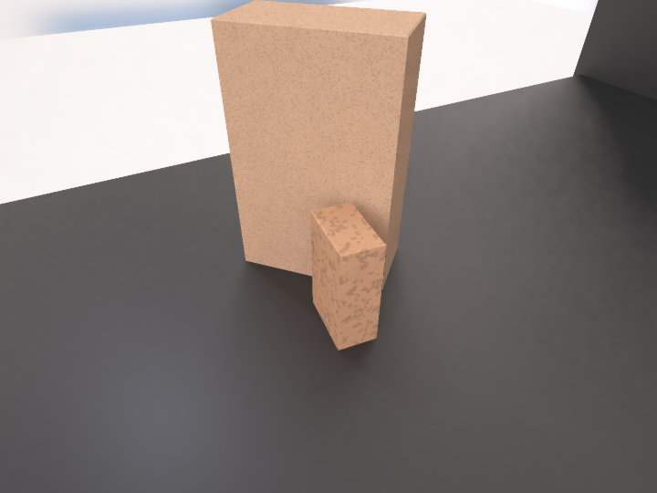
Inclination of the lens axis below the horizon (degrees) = 39
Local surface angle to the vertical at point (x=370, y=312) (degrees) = 0
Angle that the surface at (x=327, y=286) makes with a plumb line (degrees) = 0
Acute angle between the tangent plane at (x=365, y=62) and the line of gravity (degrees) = 0
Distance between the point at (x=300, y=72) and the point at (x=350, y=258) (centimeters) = 10
